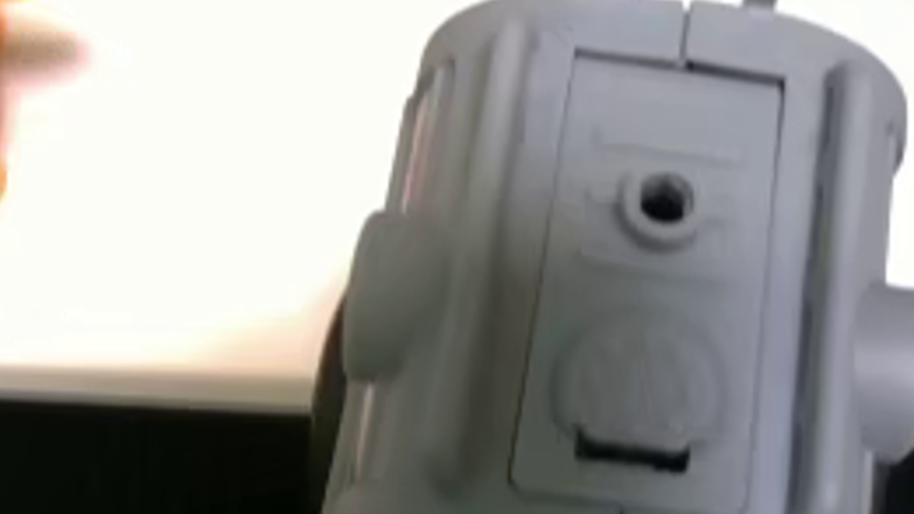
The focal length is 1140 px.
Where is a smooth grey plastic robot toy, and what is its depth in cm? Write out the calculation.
Position in the image: (646, 358)
Edge pixels: (343, 436), (870, 506)
Size in pixels = sqrt((870 - 343)**2 + (506 - 436)**2) = 532 px
Physical size ~ 4.1 cm
Distance from the camera = focal length * physical size / size in pixels = 1140 * 4.1 / 532 = 8.8 cm
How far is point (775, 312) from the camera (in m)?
0.085
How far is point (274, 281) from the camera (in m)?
0.231
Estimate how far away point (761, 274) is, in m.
0.085
